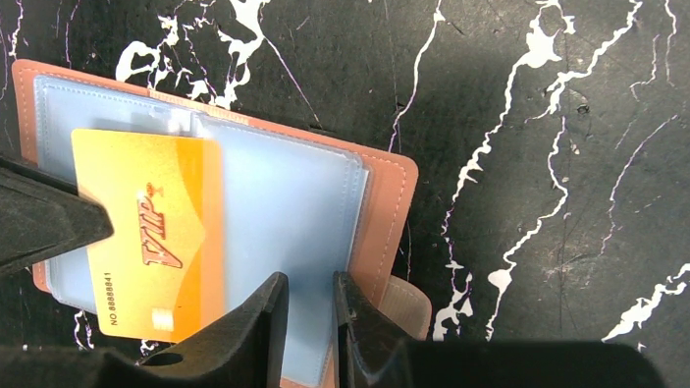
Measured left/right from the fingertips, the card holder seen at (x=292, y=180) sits 4 millimeters left.
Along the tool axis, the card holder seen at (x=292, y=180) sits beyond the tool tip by 23 millimeters.
